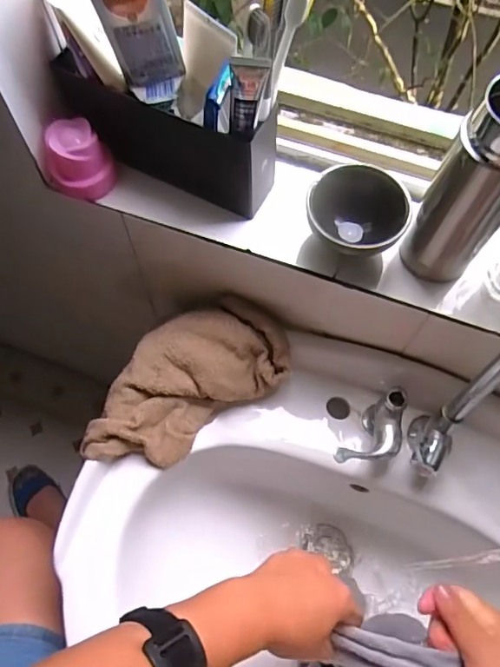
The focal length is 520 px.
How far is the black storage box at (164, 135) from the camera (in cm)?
46.4
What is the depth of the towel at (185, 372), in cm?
54.1
